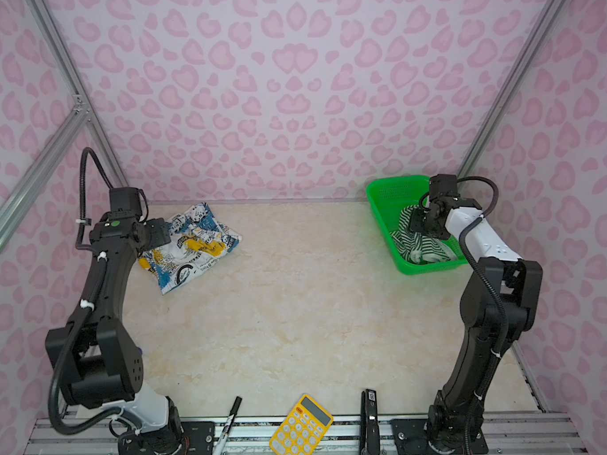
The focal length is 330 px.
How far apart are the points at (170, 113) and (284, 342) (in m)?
0.746
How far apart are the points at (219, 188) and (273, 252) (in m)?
0.334
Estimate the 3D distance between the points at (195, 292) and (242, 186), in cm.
42.9
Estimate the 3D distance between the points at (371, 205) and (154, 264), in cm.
71.8
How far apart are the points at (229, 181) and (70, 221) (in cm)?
51.5
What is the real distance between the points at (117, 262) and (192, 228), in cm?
53.6
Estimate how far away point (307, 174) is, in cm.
117.6
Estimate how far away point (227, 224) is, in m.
1.160
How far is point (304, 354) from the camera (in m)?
0.876
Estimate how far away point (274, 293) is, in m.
0.995
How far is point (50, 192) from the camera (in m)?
0.840
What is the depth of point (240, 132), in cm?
105.1
